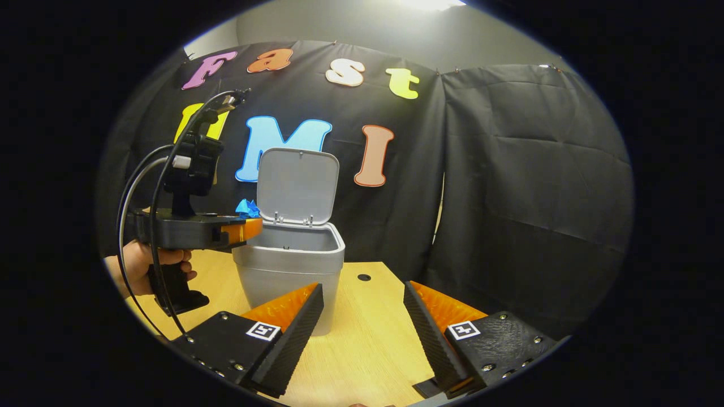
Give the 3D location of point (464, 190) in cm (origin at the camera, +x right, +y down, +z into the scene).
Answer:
(43.8, -9.2, 69.0)

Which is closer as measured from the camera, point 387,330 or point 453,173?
point 387,330

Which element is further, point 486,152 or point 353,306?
point 486,152

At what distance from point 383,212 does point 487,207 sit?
0.474 m

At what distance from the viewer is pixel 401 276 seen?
92.7cm

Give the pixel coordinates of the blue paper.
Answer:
[247,208]

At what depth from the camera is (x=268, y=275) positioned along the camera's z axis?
23.8 centimetres

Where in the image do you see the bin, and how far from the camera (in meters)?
(291, 265), 0.246 meters

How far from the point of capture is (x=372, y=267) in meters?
0.815

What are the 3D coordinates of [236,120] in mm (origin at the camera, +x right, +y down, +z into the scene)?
(-510, -404, 501)

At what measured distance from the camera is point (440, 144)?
2.517 feet

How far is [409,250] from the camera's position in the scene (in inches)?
34.78

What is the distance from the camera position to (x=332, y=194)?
439 millimetres

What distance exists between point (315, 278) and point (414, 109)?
3.010 ft

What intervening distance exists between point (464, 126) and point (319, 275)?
884 mm

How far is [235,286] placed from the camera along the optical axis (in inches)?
16.10

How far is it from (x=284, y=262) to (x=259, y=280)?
6.7cm

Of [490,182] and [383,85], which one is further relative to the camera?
[383,85]

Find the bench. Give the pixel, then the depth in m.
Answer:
(367,340), 0.324 m

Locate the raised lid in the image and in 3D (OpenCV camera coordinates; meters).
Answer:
(298, 185), at (-0.157, -0.066, 0.408)

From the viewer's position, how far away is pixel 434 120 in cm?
76.2
